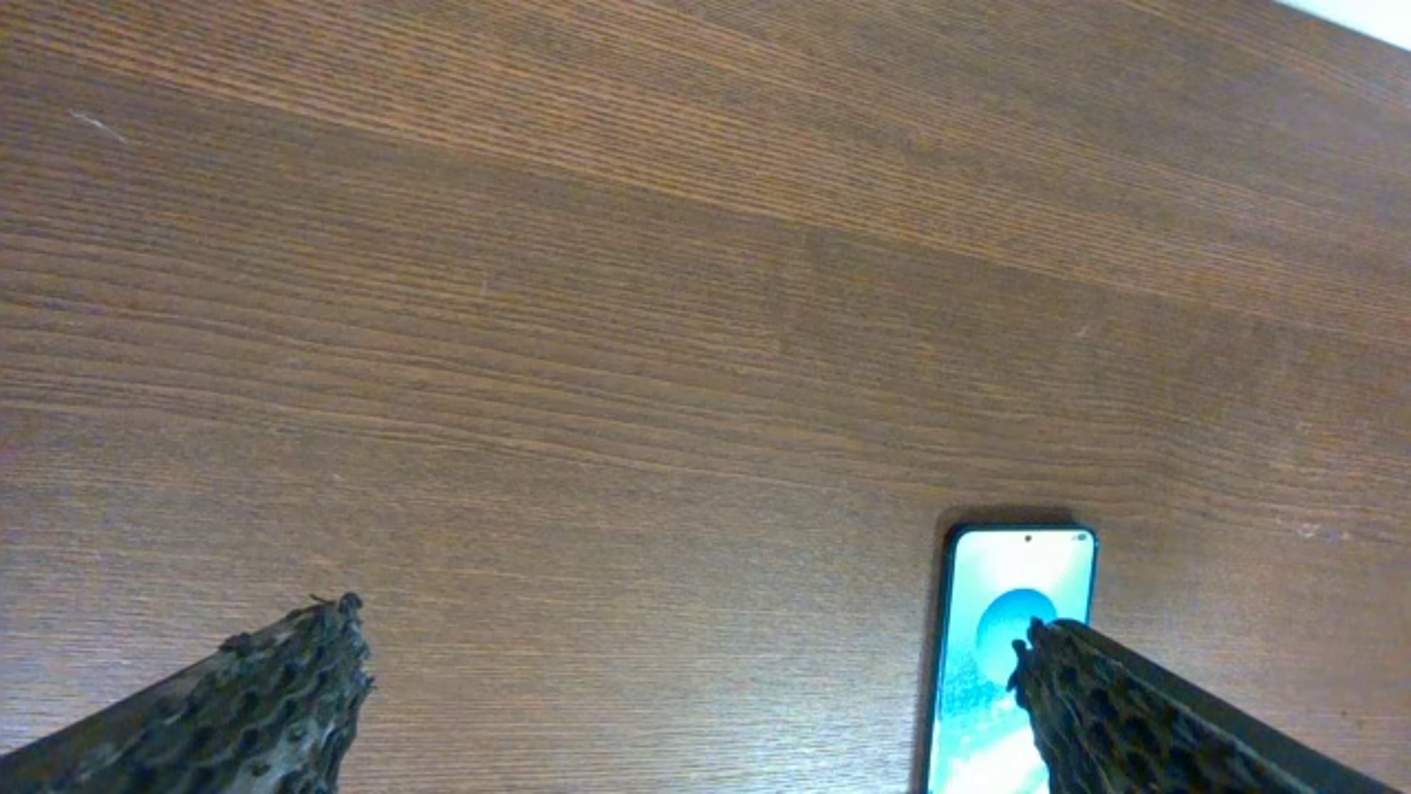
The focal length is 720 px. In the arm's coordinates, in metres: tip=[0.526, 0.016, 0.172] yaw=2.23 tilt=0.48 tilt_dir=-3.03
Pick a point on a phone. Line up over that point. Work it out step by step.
Phone: at (1021, 570)
Spot straight below the gripper: (578, 464)
Gap right in the picture ~ 0.195 m
Gap up in the picture ~ -0.052 m
Picture right, in the arm's axes = (cos(yaw), sin(yaw)) = (cos(2.23), sin(2.23)) = (-0.612, 0.790)
Picture up, in the arm's axes = (-sin(yaw), cos(yaw)) = (-0.790, -0.612)
Move = gap right * picture right + gap up * picture up = 0.195 * (-0.612, 0.790) + (-0.052) * (-0.790, -0.612) = (-0.078, 0.186) m
Target = tip + move = (0.526, 0.016) + (-0.078, 0.186) = (0.448, 0.202) m
Distance to move = sqrt((-0.078)**2 + 0.186**2) = 0.202 m
Lined up to begin with (within 0.02 m)? 0.202 >= 0.02, so no
